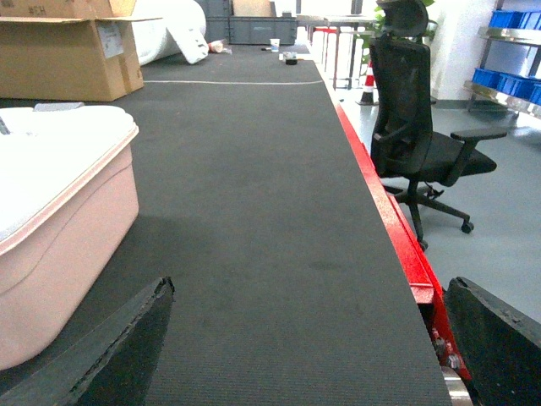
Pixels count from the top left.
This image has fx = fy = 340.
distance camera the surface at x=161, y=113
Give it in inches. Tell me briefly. The surface at x=161, y=113 sits 41.0 inches from the camera.
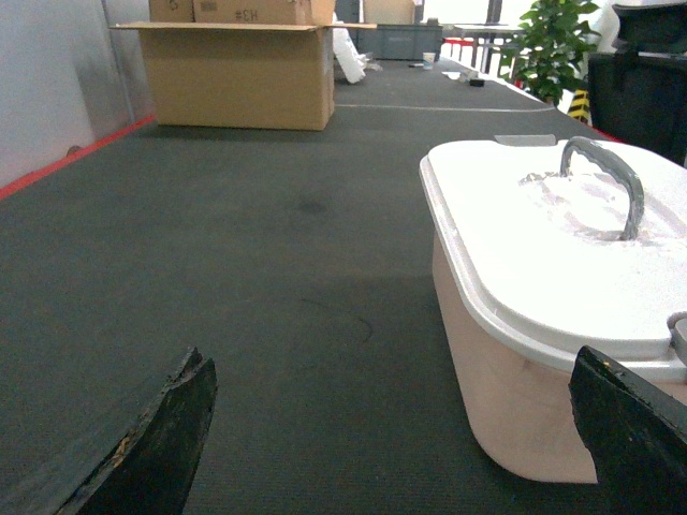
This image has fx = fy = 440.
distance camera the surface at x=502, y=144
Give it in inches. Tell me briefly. The surface at x=502, y=144 sits 18.4 inches from the camera.
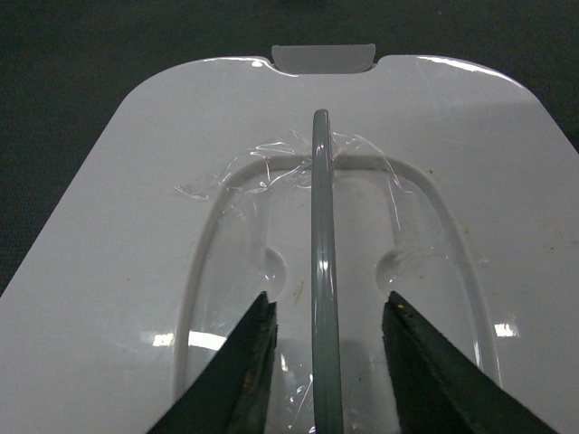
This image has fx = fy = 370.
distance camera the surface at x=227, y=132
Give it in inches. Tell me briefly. The surface at x=227, y=132 sits 7.3 inches from the camera.
